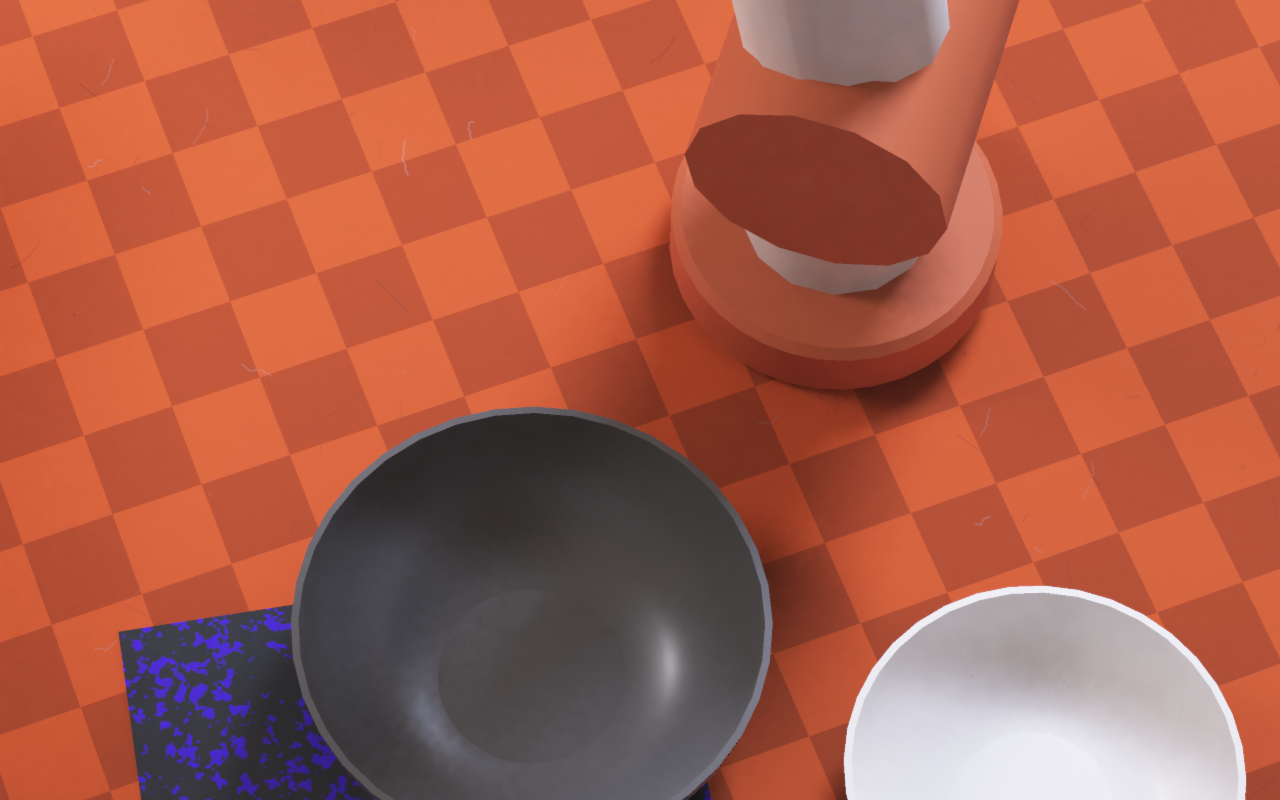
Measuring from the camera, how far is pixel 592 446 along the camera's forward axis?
68.28 inches

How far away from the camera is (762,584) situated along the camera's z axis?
5.544ft

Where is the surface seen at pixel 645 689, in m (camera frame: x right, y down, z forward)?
(0.002, 0.120, 1.727)

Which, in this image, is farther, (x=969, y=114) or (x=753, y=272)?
(x=753, y=272)

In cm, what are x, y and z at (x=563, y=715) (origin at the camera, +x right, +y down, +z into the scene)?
(-3.2, 13.0, 172.2)

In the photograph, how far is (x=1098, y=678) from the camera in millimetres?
1724

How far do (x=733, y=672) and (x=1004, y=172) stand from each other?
284 mm

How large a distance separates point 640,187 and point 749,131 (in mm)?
201

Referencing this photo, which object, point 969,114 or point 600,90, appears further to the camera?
point 600,90

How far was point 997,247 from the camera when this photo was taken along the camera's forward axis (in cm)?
179.5

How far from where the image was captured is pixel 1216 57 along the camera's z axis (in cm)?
187.7

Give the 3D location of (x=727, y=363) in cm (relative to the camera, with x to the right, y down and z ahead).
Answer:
(3.8, -1.6, 180.2)

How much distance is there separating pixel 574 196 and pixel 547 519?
165 millimetres

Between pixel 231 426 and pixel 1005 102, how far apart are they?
0.376 metres

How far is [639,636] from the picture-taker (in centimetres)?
173.7

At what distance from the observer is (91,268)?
5.960 feet

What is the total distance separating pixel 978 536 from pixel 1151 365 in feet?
0.372

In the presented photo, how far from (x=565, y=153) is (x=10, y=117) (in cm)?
24.7

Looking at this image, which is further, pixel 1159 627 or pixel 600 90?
pixel 600 90

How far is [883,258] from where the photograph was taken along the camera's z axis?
170.1 centimetres

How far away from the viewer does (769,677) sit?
1737mm
